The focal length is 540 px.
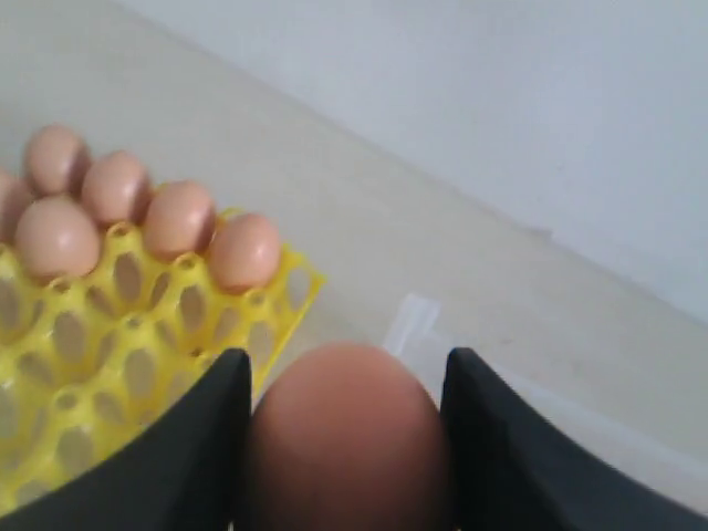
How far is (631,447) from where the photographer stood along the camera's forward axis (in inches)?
13.69

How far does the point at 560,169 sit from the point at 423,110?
0.126 meters

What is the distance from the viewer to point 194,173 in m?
0.459

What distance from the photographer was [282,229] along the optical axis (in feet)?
1.406

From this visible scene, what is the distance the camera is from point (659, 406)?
371mm

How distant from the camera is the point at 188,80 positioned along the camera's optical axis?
549 millimetres

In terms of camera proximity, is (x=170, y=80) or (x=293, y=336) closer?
(x=293, y=336)

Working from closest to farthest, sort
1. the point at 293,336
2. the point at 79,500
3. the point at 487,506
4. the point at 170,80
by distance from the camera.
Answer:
the point at 79,500 < the point at 487,506 < the point at 293,336 < the point at 170,80

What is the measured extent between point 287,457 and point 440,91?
1.360 ft

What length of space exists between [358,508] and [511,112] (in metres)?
0.400

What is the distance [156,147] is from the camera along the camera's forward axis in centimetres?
47.3

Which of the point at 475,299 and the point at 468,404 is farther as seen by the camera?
the point at 475,299

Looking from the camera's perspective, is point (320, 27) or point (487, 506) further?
point (320, 27)

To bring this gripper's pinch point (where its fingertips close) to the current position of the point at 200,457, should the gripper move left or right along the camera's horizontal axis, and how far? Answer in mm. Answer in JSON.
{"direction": "left", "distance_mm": 22}

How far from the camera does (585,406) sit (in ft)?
1.189

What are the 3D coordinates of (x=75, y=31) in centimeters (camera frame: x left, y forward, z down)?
(28.9, 57.5, -21.9)

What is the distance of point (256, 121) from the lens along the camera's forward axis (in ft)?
1.710

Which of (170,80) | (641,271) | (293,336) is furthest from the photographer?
(170,80)

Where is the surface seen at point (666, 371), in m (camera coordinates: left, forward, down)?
(-0.224, 0.393, 0.093)

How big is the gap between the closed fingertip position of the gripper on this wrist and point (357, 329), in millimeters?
255

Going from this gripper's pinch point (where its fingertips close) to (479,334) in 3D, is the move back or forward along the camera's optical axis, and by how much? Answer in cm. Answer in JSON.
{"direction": "forward", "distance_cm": 26.8}

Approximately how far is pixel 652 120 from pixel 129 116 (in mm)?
424

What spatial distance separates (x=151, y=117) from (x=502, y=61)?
0.309m

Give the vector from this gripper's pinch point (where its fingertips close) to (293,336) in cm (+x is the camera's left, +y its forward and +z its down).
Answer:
(3.8, 24.0, 3.1)

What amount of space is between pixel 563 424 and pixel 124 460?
1.090ft

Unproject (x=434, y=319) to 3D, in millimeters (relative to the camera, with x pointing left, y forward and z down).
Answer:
(-59, 391, 56)

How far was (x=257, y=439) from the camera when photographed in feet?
0.303
